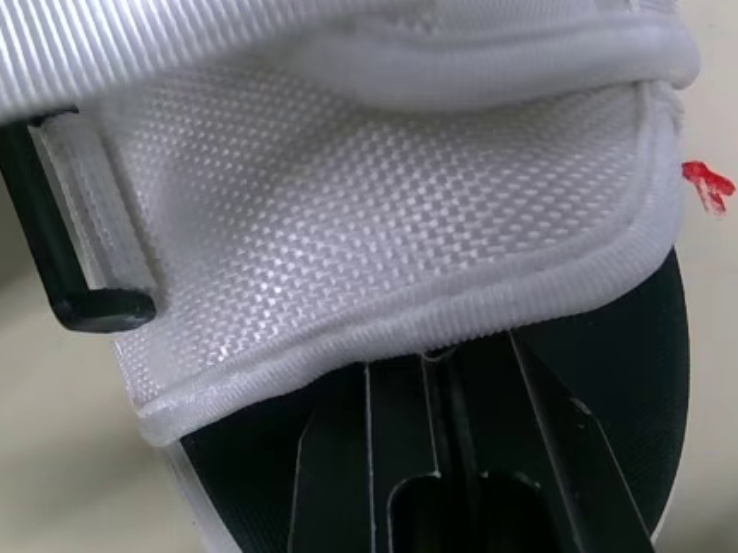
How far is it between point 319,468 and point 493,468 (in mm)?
16

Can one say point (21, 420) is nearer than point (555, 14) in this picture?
No

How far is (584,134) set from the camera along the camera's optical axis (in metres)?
0.075

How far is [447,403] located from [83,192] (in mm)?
51

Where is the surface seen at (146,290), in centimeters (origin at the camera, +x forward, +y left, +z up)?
(8.1, 2.7, -0.2)

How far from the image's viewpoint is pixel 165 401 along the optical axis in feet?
0.264

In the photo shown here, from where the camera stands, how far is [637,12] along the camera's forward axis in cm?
8.0

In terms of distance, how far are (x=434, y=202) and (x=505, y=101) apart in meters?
0.013

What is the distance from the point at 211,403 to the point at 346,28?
0.143 feet

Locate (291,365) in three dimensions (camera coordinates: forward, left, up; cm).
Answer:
(7.3, 0.8, -1.0)

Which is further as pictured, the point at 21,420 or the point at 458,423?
the point at 21,420

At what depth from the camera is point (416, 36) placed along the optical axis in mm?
66

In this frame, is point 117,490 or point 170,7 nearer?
point 170,7

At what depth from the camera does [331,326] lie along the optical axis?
7.1 cm

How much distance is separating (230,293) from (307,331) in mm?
11

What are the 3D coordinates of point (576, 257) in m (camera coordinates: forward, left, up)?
(0.070, -0.021, 0.002)

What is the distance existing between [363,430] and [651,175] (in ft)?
0.144

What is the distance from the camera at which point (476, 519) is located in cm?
6.2

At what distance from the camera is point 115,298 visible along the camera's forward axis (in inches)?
3.05

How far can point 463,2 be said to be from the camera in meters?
0.068

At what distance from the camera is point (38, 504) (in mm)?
105
